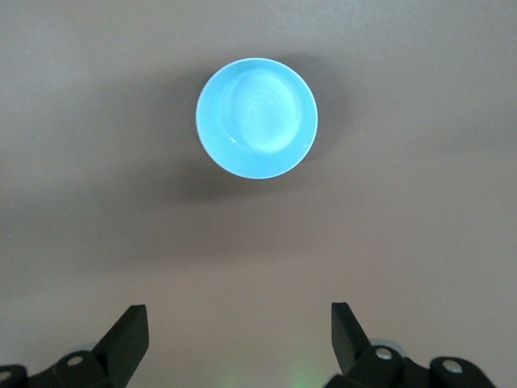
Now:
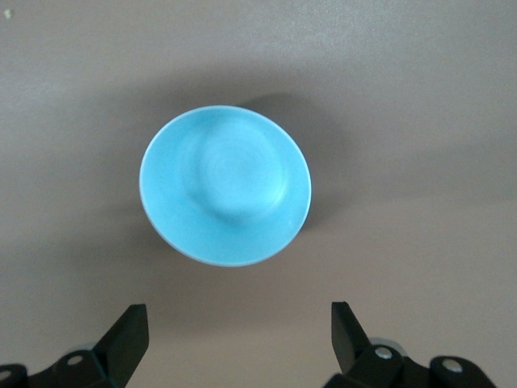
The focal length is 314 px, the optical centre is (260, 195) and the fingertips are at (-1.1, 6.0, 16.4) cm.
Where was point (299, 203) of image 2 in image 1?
[308, 135]
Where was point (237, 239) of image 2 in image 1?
[260, 161]
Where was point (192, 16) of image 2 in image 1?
out of view
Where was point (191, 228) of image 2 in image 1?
[228, 152]
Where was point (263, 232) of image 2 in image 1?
[280, 156]
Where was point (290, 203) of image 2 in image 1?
[301, 135]
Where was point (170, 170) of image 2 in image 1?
[215, 107]
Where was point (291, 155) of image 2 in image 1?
[304, 98]
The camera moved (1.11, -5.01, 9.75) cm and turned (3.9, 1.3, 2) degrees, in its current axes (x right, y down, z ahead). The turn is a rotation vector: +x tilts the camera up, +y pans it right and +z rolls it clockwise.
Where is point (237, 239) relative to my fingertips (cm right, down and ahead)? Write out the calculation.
Same point in image 1: (260, 161)
Lens distortion: small
Without the rotation = (260, 161) rotated by (-3.9, -1.3, -2) degrees = (252, 183)
Shift in y = 183 − 239 = -56 px
Pixels from centre = 183 − 195 = -12 px
Depth = (focal length × move down − pixels from centre × move ahead) ÷ shift = (314 × (-5.01) − (-12) × 9.75) ÷ (-56) = (-1573.14 − (-117)) ÷ (-56) = -1456.14 ÷ (-56) = 26.0 cm
Right of the camera = (x − centre x) × depth ÷ focal length = (237 − 260) × 26.0 ÷ 314 = -1.9 cm
Down from the camera = (y − centre y) × depth ÷ focal length = (239 − 195) × 26.0 ÷ 314 = 3.6 cm
Offset = (right, down, depth) − fingertips = (-1.9, 3.6, 26.0) − (-1.1, 6.0, 16.4) = (-0.8, -2.4, 9.6) cm
Would the fingertips close on that exact spot? no
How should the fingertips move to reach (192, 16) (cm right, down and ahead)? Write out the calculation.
Same point in image 1: out of view, so can't triangulate
Estimated depth ≈ 21.8 cm
Right of the camera ≈ -4.8 cm
Down from the camera ≈ -12.6 cm
Offset = (right, down, depth) − fingertips = (-4.8, -12.6, 21.8) − (-1.1, 6.0, 16.4) = (-3.7, -18.6, 5.4) cm
Would the fingertips close on that exact spot? no
